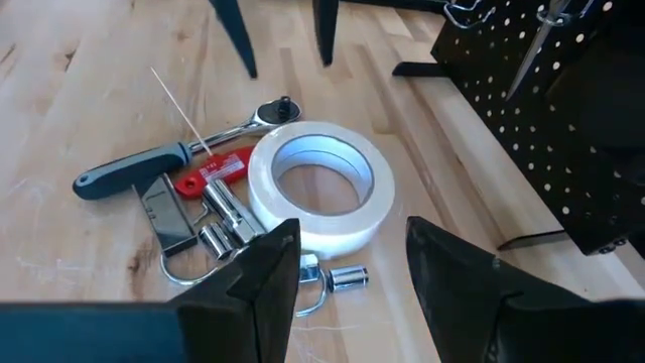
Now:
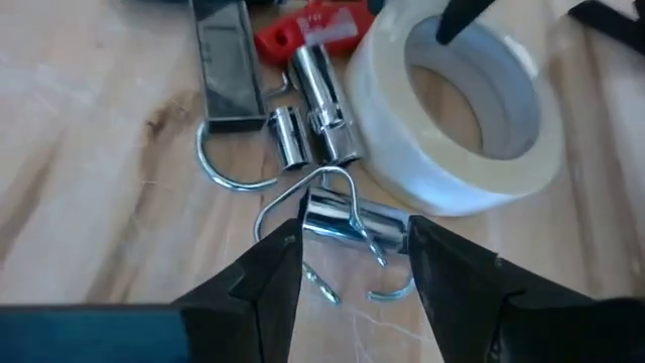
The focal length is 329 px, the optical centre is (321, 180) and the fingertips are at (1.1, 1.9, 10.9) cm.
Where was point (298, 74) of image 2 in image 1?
[210, 201]
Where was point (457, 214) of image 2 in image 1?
[348, 253]
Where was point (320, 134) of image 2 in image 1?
[232, 231]
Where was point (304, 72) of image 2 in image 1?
[213, 198]
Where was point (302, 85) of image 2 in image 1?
[214, 206]
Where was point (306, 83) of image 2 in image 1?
[216, 204]
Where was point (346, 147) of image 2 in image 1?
[249, 232]
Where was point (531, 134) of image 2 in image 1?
[370, 184]
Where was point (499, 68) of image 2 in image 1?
[340, 150]
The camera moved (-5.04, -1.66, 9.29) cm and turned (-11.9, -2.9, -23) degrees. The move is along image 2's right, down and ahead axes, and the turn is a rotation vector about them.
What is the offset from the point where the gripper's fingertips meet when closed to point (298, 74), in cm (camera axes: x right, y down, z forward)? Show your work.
Match in image 1: (210, 201)
Lens distortion: small
Corrected for the turn = (210, 201) rotated by (11.9, 2.9, 23) degrees = (240, 92)
Disparity in x = 240 - 298 = -58 px
Pixels from centre = 240 - 321 = -81 px
Depth = (focal length · move right - pixels from centre · move ahead) / disparity = (329 · (-5.04) - (-81) · 9.29) / (-58) = (-1658.16 - (-752.49)) / (-58) = -905.67 / (-58) = 15.6 cm
Right of the camera = (x - centre x) · depth / focal length = (298 - 321) · 15.6 / 329 = -1.1 cm
Down from the camera = (y - centre y) · depth / focal length = (74 - 180) · 15.6 / 329 = -5.0 cm
From the fingertips = (right, down, depth) - fingertips = (-1.1, -5.0, 15.6) - (1.1, 1.9, 10.9) = (-2.2, -6.9, 4.7) cm
Would closing now pinch that exact spot? no
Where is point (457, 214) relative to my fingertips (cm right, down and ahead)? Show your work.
Match in image 1: (348, 253)
Lens distortion: small
Corrected for the turn = (348, 253) rotated by (11.9, 2.9, 23) degrees = (347, 193)
Disparity in x = 347 - 457 = -110 px
Pixels from centre = 347 - 321 = 26 px
Depth = (focal length · move right - pixels from centre · move ahead) / disparity = (329 · (-5.04) - 26 · 9.29) / (-110) = (-1658.16 - 241.54) / (-110) = -1899.7 / (-110) = 17.3 cm
Right of the camera = (x - centre x) · depth / focal length = (457 - 321) · 17.3 / 329 = 7.2 cm
Down from the camera = (y - centre y) · depth / focal length = (214 - 180) · 17.3 / 329 = 1.8 cm
From the fingertips = (right, down, depth) - fingertips = (7.2, 1.8, 17.3) - (1.1, 1.9, 10.9) = (6.1, -0.1, 6.4) cm
Would closing now pinch that exact spot? no
